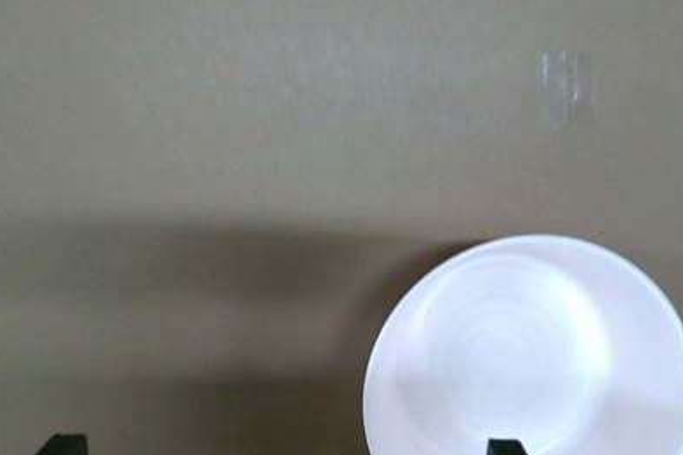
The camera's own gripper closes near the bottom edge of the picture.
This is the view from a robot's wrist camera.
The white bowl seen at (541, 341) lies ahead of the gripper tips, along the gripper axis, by 11.0 cm.
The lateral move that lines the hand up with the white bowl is 9.5 cm right.
